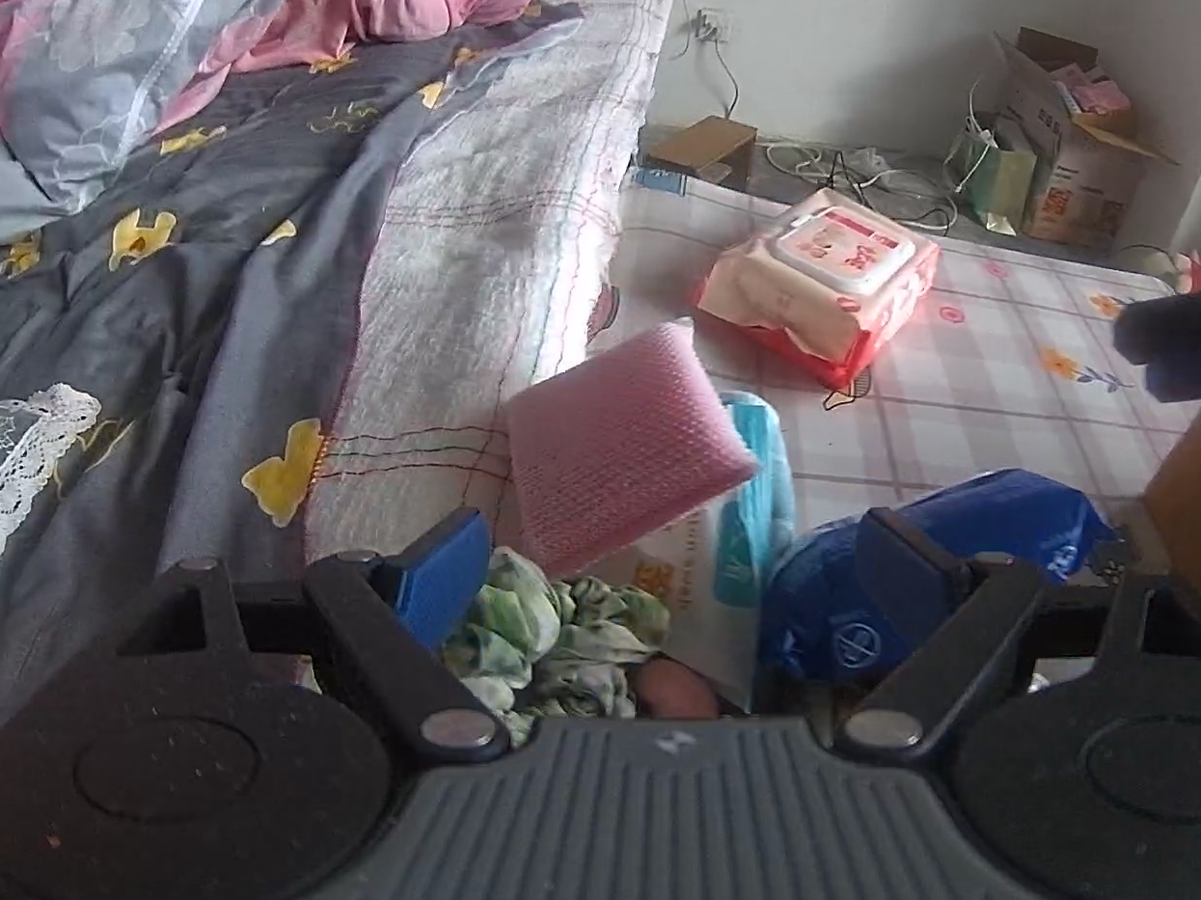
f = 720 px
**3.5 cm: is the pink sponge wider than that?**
yes

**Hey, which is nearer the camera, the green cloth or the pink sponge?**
green cloth

